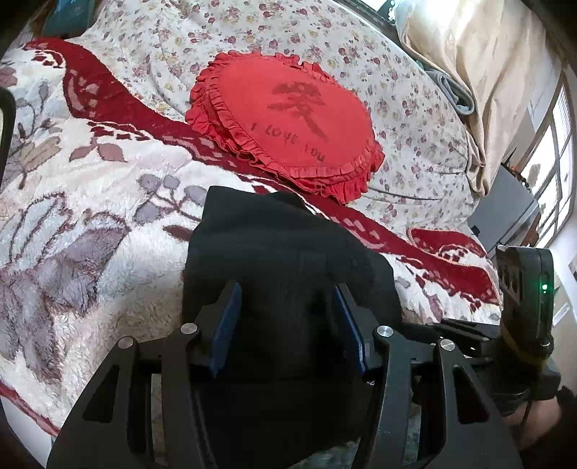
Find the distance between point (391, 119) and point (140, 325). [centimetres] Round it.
74 cm

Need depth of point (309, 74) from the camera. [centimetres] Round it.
39 cm

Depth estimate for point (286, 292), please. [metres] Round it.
0.13 m

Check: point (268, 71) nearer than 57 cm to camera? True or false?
True

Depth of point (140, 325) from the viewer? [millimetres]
102 mm

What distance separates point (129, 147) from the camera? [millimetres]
198 mm

